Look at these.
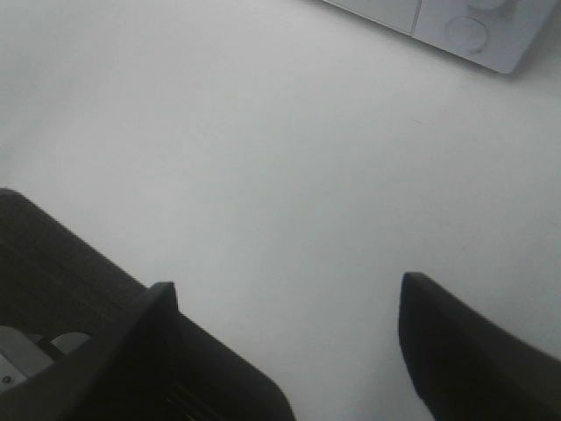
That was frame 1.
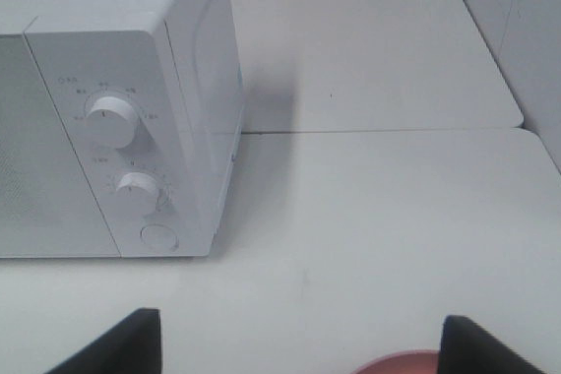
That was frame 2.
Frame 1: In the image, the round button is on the right.
